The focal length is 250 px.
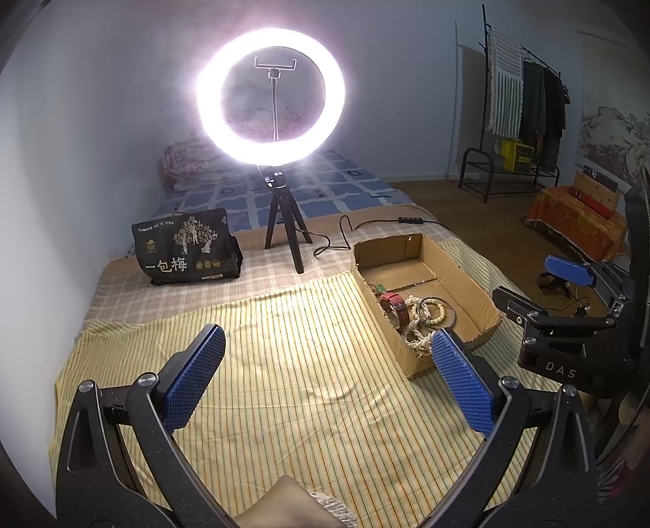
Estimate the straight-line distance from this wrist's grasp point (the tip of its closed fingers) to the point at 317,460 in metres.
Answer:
0.22

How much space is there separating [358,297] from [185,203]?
87.1cm

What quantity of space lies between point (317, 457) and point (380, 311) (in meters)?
0.21

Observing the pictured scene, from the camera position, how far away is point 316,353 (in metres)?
0.35

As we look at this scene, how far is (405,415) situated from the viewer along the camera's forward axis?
26.1 cm

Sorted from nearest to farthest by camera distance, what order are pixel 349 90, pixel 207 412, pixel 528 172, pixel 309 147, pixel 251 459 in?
pixel 251 459 < pixel 207 412 < pixel 309 147 < pixel 349 90 < pixel 528 172

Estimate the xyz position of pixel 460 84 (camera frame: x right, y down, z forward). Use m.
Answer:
(1.185, -1.515, 1.572)

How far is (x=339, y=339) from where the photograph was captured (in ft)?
1.21

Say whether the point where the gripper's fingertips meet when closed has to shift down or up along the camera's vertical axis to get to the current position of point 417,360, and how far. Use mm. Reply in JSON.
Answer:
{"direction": "down", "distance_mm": 91}

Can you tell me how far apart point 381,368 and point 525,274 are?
1.12 metres

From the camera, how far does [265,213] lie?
793mm

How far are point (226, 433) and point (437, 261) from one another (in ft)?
1.52

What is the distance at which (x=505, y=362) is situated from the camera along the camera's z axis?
296mm

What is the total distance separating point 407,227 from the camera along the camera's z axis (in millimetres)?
653

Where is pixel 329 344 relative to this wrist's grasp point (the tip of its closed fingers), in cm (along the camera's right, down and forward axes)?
(0.6, 9.8, 23.3)

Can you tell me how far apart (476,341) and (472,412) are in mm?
285

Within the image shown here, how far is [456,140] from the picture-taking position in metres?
1.88

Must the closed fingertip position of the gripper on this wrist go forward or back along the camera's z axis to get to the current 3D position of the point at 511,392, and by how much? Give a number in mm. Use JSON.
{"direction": "back", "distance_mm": 73}

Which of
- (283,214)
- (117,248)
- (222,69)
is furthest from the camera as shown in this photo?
(117,248)

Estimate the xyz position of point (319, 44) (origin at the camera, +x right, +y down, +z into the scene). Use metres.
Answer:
(-0.011, -0.370, 0.320)

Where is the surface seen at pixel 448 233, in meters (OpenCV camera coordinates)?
(0.332, -0.063, 0.620)

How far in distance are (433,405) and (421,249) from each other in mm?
327

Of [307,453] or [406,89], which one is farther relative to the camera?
[406,89]

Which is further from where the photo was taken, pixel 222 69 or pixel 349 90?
pixel 349 90

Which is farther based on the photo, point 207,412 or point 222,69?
point 222,69

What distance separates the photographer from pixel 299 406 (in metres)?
0.28

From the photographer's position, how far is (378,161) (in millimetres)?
1855
